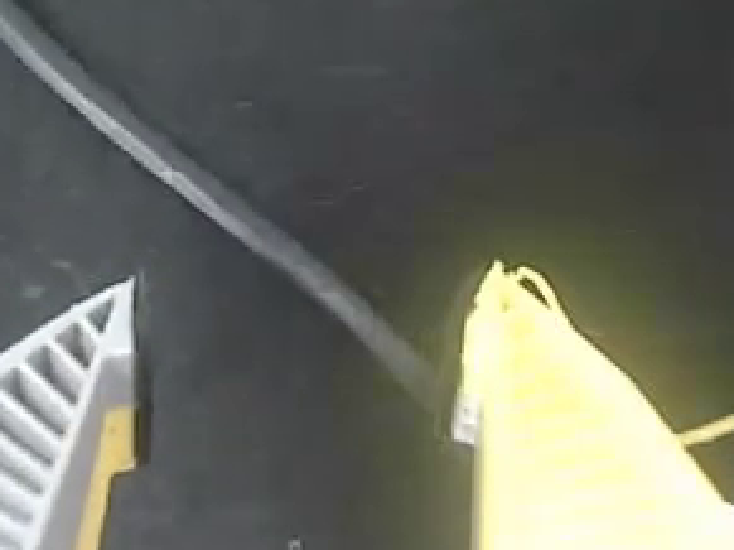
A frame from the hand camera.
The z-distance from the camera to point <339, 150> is 17.2 cm.
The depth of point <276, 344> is 16.9 cm.
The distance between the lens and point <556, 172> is 17.6 cm.
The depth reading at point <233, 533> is 16.6 cm.
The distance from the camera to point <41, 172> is 16.7 cm.
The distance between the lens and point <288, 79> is 17.3 cm.
